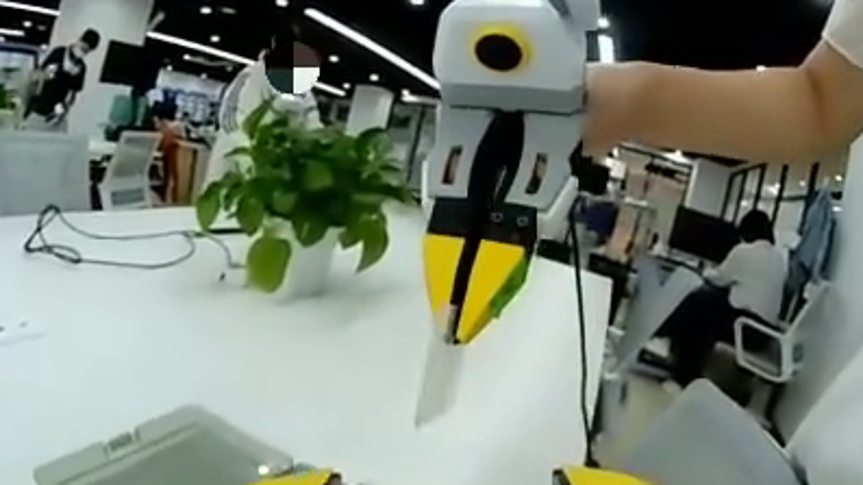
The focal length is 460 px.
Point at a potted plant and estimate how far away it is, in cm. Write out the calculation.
Pixel: (309, 192)
Edge pixels: (254, 288), (345, 134)
Apparent size = √((345 - 254)² + (288 - 134)²) = 179 px
Physical size ≈ 27.5 cm
Distance from the camera = focal length · physical size / apparent size = 460 · 27.5 / 179 = 70.7 cm
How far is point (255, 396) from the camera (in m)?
0.425
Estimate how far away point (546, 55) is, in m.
0.195
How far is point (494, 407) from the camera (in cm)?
53.0
